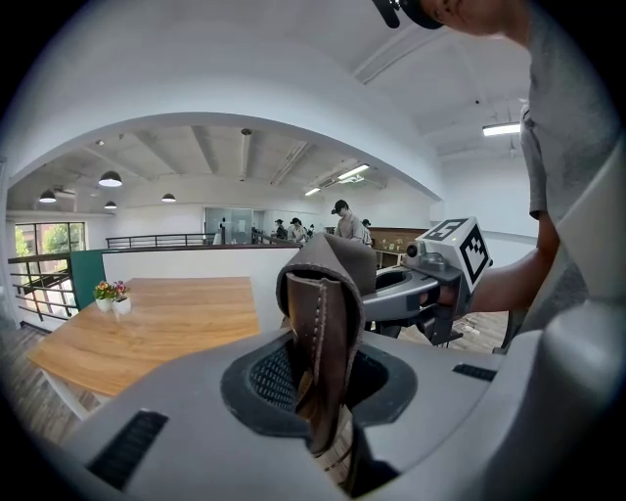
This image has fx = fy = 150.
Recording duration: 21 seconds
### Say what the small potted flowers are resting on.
The wooden table

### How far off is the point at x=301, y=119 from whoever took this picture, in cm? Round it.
120

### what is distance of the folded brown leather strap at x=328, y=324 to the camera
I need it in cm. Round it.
7

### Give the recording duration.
21 seconds

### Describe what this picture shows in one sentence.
A grey gripper holds a folded brown leather-like item in a bright white room with a wooden table, potted flowers and several people in the background.

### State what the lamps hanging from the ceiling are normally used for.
Lighting the room

